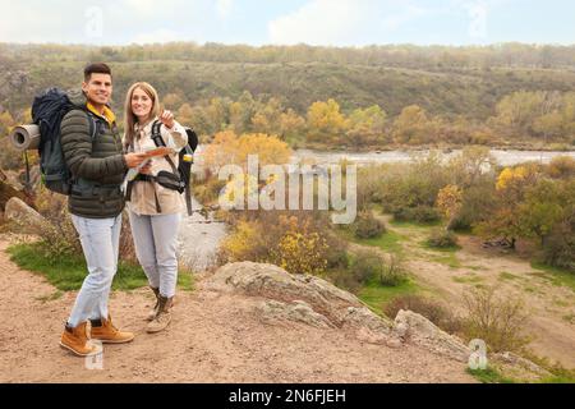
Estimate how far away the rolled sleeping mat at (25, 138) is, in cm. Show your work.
Edges: (11, 136), (40, 136)
Real size ≈ 20.8 cm
Size in the image = 40 − 11 = 29 px
Focal length ≈ 530 px
Distance = focal length × real size / size in the image = 530 × 20.8 / 29 = 380.1 cm
